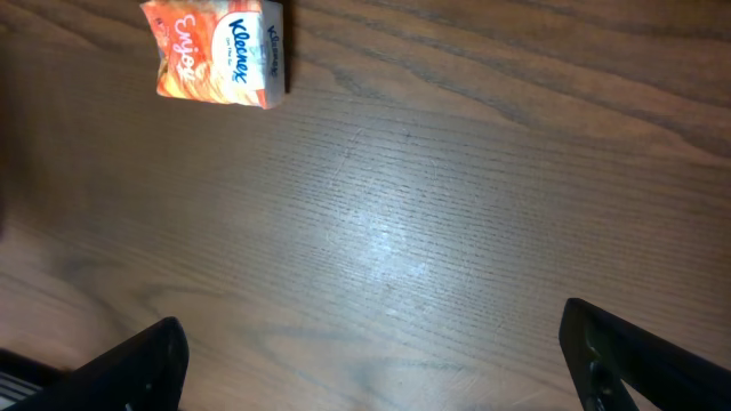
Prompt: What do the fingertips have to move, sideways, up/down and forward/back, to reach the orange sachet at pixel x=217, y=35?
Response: 72 mm left, 71 mm up, 127 mm forward

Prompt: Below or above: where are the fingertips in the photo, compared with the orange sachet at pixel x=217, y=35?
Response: below

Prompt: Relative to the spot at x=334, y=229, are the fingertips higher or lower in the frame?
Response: lower

